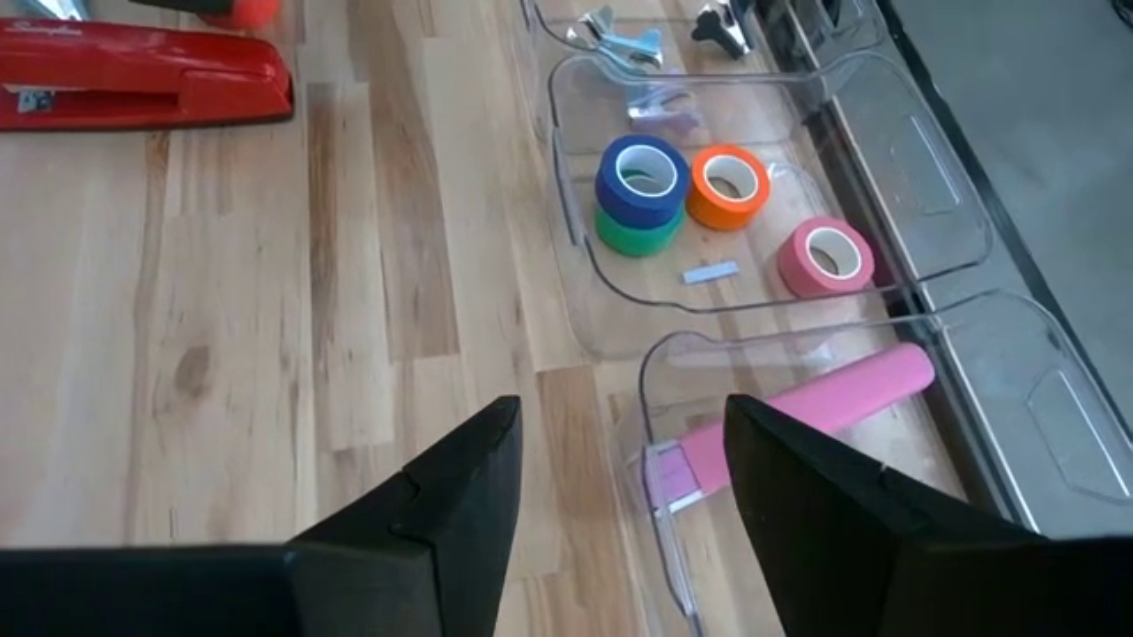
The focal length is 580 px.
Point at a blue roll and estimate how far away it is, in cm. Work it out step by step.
Location: (643, 179)
Opposite edges: (598, 168), (684, 196)
Size in pixels = sqrt((684 - 598)^2 + (196 - 168)^2) = 90 px
True size ≈ 6.0 cm
Depth = focal length * true size / size in pixels = 580 * 6.0 / 90 = 38.7 cm
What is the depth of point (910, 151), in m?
0.404
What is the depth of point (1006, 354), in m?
0.351
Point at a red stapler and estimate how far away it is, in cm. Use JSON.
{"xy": [96, 76], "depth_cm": 35.5}
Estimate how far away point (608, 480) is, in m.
0.349
